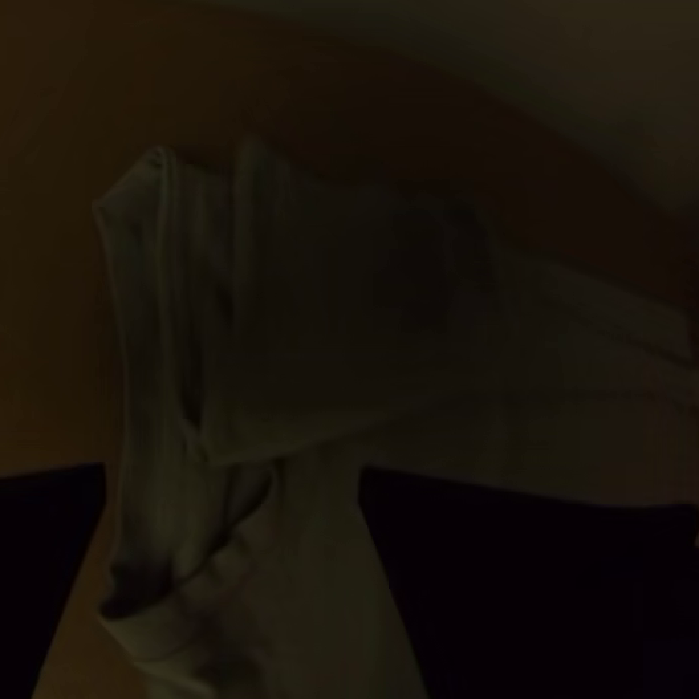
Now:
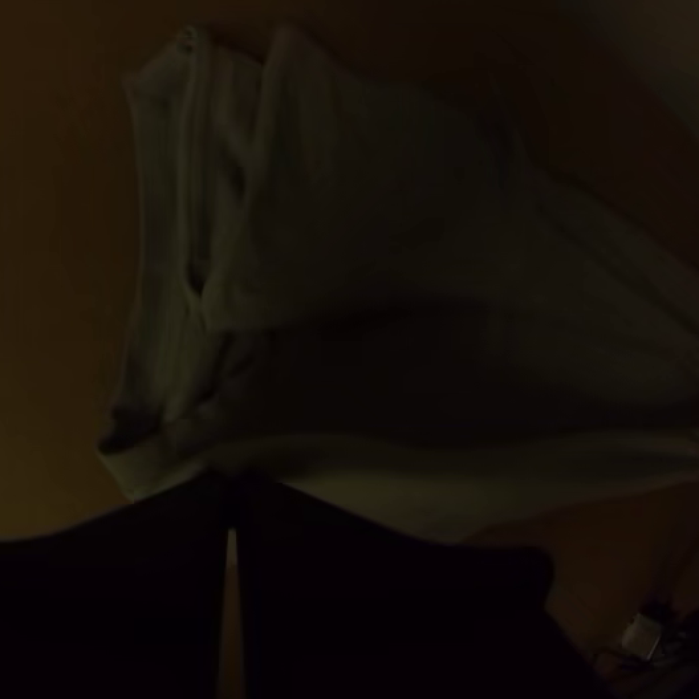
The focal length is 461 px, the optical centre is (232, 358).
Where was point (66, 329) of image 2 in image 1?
[43, 468]
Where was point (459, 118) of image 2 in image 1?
[410, 211]
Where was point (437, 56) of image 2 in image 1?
[377, 158]
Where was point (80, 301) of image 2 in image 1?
[55, 437]
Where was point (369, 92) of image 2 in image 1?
[323, 198]
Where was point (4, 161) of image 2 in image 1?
out of view
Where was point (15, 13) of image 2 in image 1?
out of view
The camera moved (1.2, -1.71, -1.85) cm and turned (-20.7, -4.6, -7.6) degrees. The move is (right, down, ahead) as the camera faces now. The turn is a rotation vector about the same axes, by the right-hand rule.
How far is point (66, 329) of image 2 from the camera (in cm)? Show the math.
In image 1: (43, 468)
Lens distortion: too large to triangulate
Depth by eye ≈ 20.9 cm
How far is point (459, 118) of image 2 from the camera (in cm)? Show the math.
In image 1: (410, 211)
Lens distortion: too large to triangulate
Depth by eye ≈ 23.3 cm
